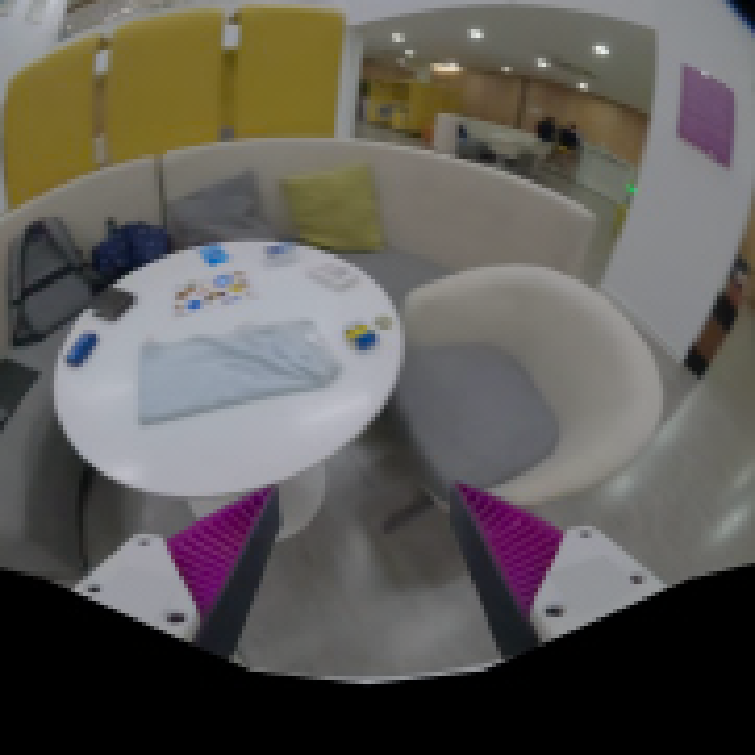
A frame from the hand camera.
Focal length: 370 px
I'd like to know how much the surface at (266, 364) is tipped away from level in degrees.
~6°
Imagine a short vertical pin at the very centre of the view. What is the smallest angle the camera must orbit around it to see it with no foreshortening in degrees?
~45°
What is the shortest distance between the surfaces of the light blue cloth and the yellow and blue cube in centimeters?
~5 cm
